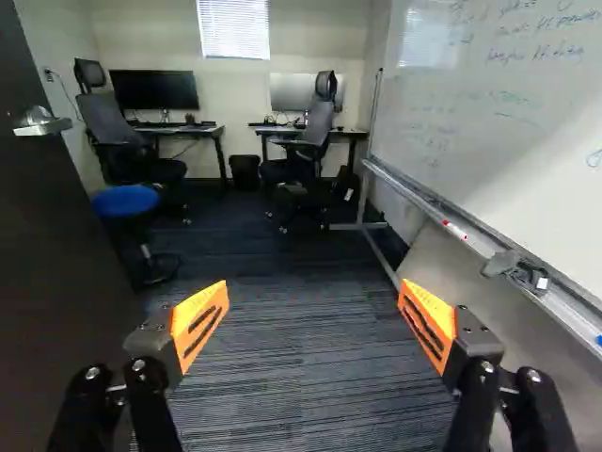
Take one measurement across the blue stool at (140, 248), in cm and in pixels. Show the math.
True size ≈ 60.0 cm
Endpoints: (121, 185), (152, 284)
Apparent size = √((152 - 121)² + (284 - 185)²) = 104 px
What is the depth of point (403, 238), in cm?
179.1
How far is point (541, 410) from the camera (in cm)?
8.2
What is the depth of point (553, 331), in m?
0.630
